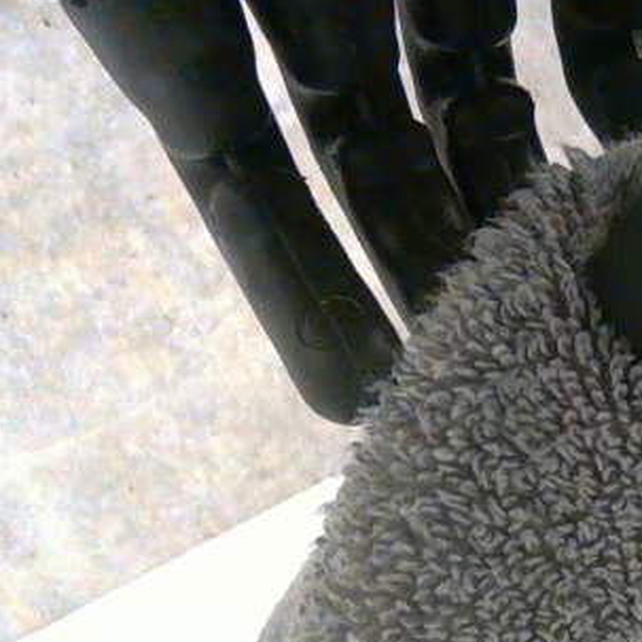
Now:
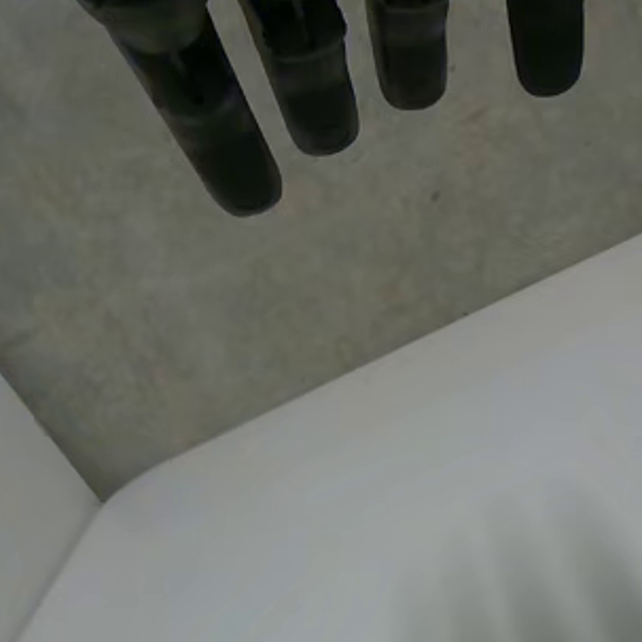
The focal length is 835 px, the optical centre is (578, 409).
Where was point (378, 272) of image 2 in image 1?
[239, 438]
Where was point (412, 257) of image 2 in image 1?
[275, 421]
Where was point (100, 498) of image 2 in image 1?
out of view
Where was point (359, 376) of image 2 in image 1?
[220, 546]
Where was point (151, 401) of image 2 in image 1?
out of view
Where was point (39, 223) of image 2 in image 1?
out of view
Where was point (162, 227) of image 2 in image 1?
out of view
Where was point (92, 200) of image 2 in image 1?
out of view
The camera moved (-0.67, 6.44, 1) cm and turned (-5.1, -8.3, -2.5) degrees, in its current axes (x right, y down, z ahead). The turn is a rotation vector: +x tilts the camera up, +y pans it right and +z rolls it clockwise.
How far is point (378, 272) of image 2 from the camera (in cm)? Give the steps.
In image 1: (239, 438)
Lens distortion: small
Without the rotation = (239, 438) rotated by (5.1, 8.3, 2.5) degrees = (373, 352)
Shift in y = 352 - 272 = 80 px
Pixels from centre = 352 - 409 = -57 px
Depth = (focal length × move down - pixels from centre × move ahead) / shift = (835 × 6.44 - (-57) × 1) / 80 = (5377.4 - (-57)) / 80 = 5434.4 / 80 = 67.9 cm
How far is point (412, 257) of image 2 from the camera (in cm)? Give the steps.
In image 1: (275, 421)
Lens distortion: small
Without the rotation = (275, 421) rotated by (5.1, 8.3, 2.5) degrees = (407, 337)
Shift in y = 337 - 257 = 80 px
Pixels from centre = 337 - 409 = -72 px
Depth = (focal length × move down - pixels from centre × move ahead) / shift = (835 × 6.44 - (-72) × 1) / 80 = (5377.4 - (-72)) / 80 = 5449.4 / 80 = 68.1 cm
